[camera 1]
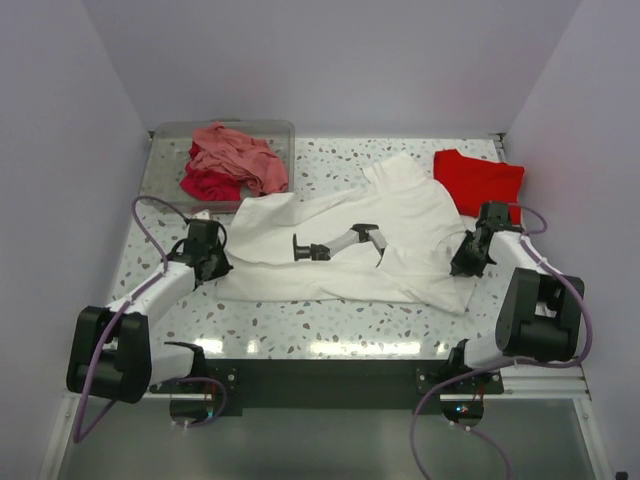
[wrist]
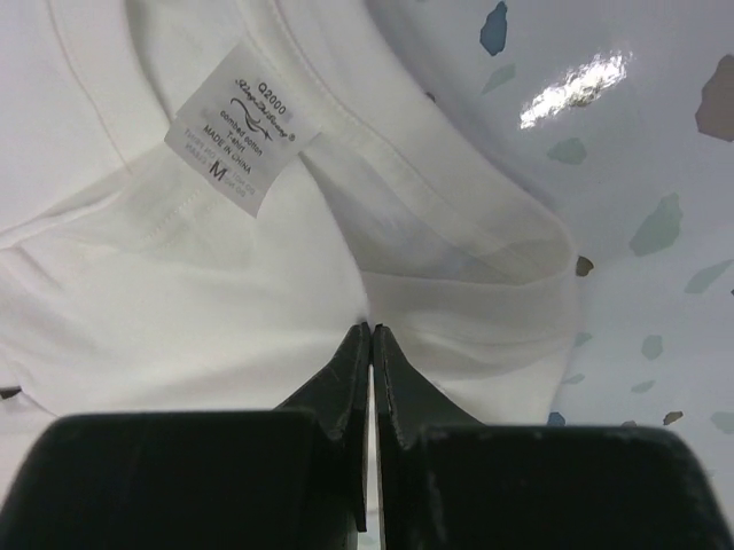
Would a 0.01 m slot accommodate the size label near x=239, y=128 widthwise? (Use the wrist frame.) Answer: no
